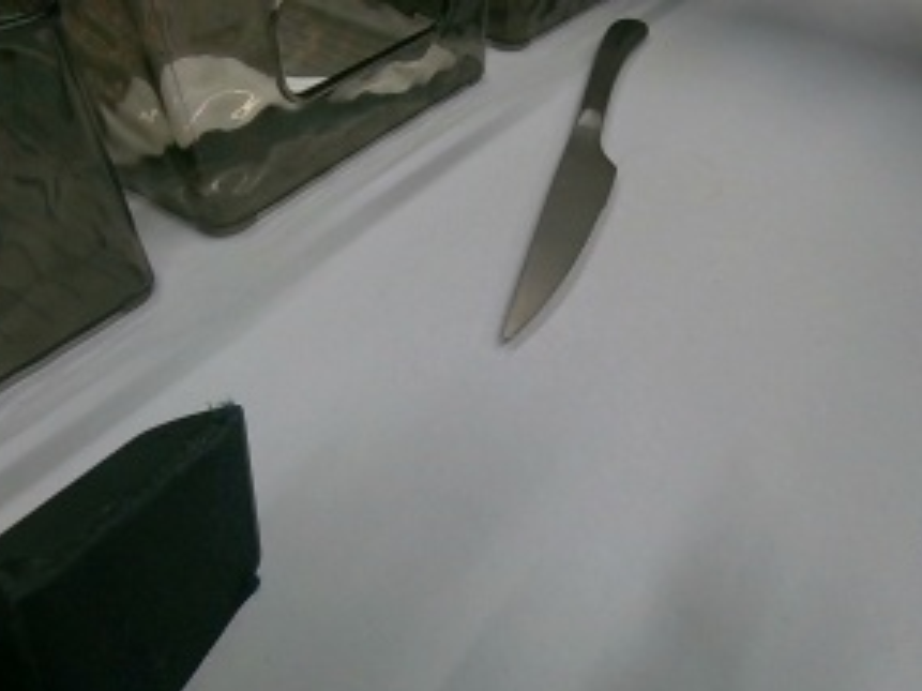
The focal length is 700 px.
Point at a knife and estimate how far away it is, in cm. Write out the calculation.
Position in the image: (583, 178)
Endpoints: (557, 176), (608, 194)
Apparent span = sqrt((608 - 557)**2 + (194 - 176)**2) = 54 px
Real span ~ 2.0 cm
Depth = focal length * real span / apparent span = 700 * 2.0 / 54 = 25.9 cm
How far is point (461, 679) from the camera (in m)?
0.139
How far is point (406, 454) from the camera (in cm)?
17.4
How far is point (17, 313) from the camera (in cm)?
16.9
